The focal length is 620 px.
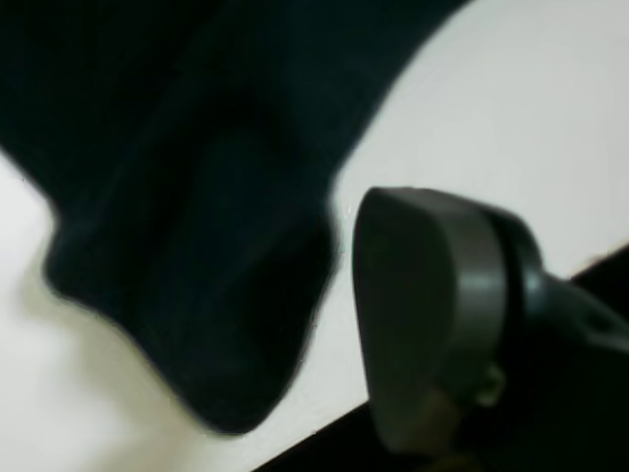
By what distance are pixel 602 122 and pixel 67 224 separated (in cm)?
12.9

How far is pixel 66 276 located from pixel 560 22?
0.13m

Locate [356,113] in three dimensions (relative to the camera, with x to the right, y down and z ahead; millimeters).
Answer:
(8, -28, 149)

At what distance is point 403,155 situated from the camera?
0.15 m

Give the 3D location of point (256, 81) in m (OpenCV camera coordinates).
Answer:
(-0.014, -0.035, 0.142)

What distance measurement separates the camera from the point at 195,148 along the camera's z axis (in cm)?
14.9

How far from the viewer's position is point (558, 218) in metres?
0.16

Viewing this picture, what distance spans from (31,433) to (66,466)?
0.058ft

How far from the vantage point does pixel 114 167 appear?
0.15 meters

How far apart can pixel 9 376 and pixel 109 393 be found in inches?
1.33

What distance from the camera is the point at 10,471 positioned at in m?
0.20

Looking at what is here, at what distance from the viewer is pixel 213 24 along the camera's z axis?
14.1 cm

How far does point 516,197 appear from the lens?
6.32 inches

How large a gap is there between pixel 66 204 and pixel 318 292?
7.1cm

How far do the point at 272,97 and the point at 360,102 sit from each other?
0.02 m

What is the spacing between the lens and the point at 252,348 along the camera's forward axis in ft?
0.55

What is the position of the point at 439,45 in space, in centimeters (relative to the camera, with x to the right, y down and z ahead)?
(2.6, -4.1, 14.6)

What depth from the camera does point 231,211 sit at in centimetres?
15.4
